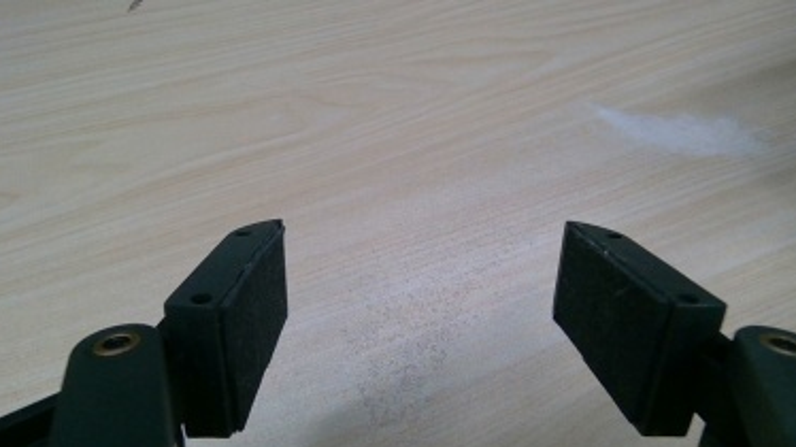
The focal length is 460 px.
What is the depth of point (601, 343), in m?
0.091
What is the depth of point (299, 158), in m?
0.187
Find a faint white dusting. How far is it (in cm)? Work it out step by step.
Pixel: (690, 135)
Edges: (614, 127), (760, 141)
Size in the image = √((760 − 614)² + (141 − 127)²) = 147 px
True size ≈ 5.8 cm
Depth = focal length × true size / size in the image = 460 × 5.8 / 147 = 18.1 cm
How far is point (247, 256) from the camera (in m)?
0.088
